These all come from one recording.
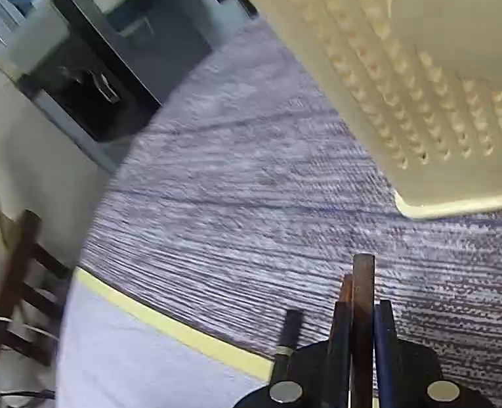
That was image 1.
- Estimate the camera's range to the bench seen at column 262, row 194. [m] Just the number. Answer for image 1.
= 0.255
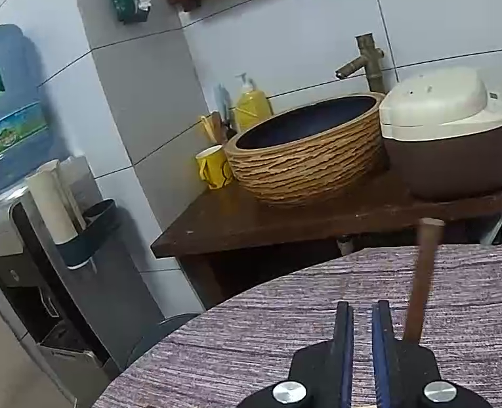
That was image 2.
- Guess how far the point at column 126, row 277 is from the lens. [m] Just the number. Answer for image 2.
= 1.085
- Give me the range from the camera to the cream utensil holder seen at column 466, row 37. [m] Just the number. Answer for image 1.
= 0.089
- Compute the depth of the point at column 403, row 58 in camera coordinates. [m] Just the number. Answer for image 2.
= 0.966
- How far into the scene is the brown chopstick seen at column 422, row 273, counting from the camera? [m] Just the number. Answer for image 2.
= 0.117
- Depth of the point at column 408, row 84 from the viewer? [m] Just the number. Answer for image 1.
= 0.112
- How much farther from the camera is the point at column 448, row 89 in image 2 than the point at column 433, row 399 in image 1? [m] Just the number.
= 0.511
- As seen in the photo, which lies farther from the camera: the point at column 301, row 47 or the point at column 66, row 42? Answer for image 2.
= point at column 301, row 47
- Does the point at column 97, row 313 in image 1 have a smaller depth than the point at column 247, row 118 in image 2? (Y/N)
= Y
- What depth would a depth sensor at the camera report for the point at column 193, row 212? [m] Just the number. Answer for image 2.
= 1.061
